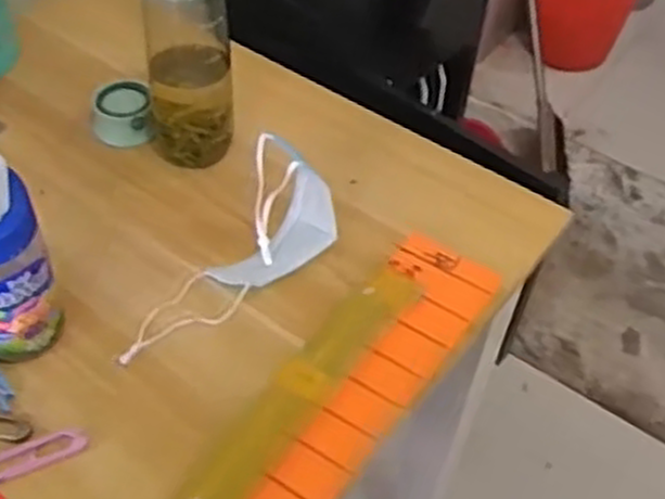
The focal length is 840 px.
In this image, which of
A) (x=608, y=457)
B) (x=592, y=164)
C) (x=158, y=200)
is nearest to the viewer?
(x=158, y=200)

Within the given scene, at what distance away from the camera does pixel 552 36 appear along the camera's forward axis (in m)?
2.08

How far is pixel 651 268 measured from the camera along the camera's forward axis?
5.447ft

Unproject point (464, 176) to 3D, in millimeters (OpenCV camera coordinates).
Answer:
(120, -66, 769)

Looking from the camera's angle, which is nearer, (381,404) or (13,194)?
(13,194)

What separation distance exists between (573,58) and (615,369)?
91.9cm

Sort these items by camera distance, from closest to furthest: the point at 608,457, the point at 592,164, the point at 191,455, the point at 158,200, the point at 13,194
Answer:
the point at 13,194
the point at 191,455
the point at 158,200
the point at 608,457
the point at 592,164

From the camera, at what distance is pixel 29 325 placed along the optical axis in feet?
1.91

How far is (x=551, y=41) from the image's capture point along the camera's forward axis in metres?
2.08

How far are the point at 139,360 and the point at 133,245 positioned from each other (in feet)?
0.33

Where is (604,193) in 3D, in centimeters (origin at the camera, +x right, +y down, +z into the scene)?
(58.2, -12.0, 183.9)

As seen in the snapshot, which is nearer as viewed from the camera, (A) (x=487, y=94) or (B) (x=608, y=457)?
(B) (x=608, y=457)

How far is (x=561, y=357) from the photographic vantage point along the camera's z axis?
5.000ft

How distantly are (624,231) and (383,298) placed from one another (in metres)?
1.25

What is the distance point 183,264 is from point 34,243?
0.15 meters

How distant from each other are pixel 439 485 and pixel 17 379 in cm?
73.4

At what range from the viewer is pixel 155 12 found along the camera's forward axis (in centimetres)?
66.3

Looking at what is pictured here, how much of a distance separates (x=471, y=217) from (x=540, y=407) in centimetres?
79.6

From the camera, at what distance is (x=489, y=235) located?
0.76m

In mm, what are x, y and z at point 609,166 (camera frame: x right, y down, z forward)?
(611, -184, 1900)

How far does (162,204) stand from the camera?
0.71 m

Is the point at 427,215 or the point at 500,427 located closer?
the point at 427,215

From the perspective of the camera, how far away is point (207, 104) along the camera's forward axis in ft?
2.36
